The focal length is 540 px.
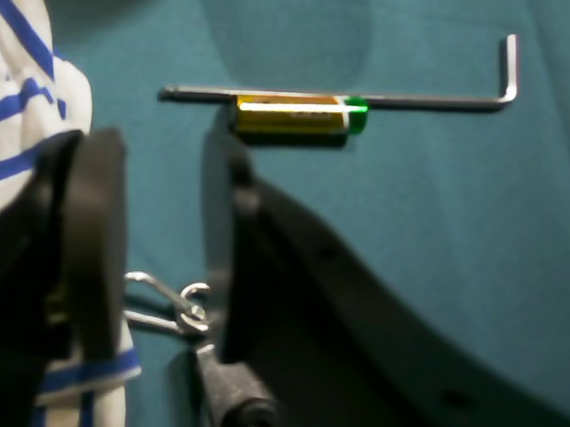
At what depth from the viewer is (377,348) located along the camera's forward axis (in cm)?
6.8

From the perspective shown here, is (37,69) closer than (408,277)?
Yes

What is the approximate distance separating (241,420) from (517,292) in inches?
5.02

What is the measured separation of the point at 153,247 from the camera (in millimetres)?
188

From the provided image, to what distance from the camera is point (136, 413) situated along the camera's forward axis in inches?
7.21

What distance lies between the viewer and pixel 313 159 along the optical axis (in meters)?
0.212

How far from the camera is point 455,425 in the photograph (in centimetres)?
5.8

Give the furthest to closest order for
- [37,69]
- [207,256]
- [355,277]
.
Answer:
[37,69] > [207,256] > [355,277]

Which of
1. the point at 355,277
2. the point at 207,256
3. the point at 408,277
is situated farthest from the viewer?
the point at 408,277

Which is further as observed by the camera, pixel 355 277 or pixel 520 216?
pixel 520 216

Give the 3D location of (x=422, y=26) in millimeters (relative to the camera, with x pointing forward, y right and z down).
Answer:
(233, 53, -76)

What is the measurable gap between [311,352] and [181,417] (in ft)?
0.418

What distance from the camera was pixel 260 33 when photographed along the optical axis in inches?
8.19

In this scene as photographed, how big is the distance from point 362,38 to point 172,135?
87 millimetres

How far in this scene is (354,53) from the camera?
0.221 metres

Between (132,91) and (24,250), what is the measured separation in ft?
0.409

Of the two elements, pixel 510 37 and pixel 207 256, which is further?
pixel 510 37

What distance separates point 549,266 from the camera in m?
0.245

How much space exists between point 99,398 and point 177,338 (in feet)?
0.111

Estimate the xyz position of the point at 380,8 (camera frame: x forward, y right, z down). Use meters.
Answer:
(0.227, 0.036, -0.083)

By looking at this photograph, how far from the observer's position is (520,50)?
0.816 ft

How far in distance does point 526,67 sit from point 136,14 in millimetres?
163

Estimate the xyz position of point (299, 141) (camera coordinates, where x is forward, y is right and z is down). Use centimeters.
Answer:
(21.0, 0.4, -2.7)
